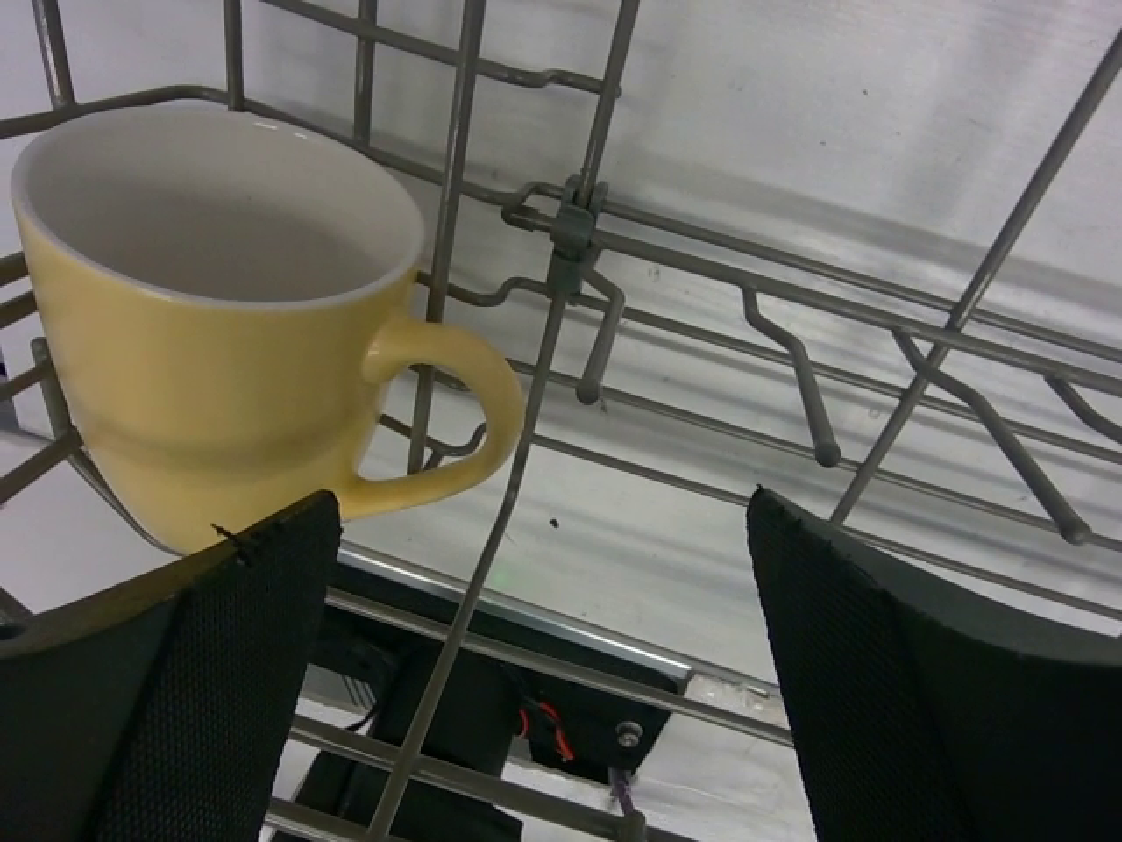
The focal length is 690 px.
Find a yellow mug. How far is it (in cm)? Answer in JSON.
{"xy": [228, 316], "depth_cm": 12.5}
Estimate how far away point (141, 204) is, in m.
0.162
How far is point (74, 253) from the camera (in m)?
0.123
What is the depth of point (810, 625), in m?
0.114
